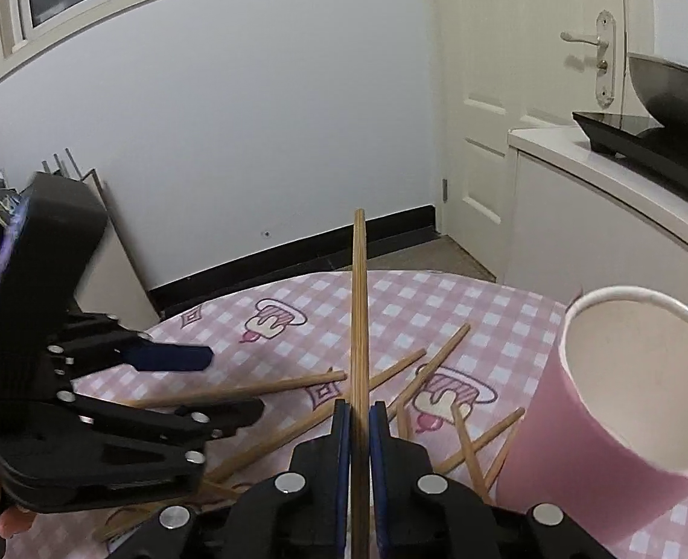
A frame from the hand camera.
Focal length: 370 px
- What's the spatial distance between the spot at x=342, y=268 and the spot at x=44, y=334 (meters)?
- Approximately 1.51 meters
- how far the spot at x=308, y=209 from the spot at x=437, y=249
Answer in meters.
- Approximately 0.59 meters
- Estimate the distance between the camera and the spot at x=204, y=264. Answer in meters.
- Approximately 1.56 meters
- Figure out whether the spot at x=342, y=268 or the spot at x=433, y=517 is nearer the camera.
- The spot at x=433, y=517
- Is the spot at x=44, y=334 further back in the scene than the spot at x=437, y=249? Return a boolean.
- False
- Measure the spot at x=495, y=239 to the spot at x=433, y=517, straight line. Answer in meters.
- Approximately 1.42 meters
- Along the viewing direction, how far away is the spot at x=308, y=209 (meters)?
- Approximately 1.58 meters
